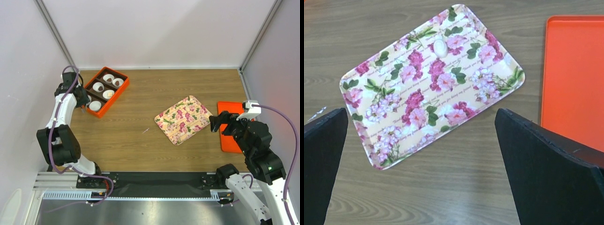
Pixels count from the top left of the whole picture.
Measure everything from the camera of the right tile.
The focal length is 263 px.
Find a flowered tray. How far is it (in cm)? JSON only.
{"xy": [423, 95], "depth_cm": 47.2}
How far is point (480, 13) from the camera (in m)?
0.512
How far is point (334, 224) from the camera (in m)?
0.433
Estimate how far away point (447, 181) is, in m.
0.409
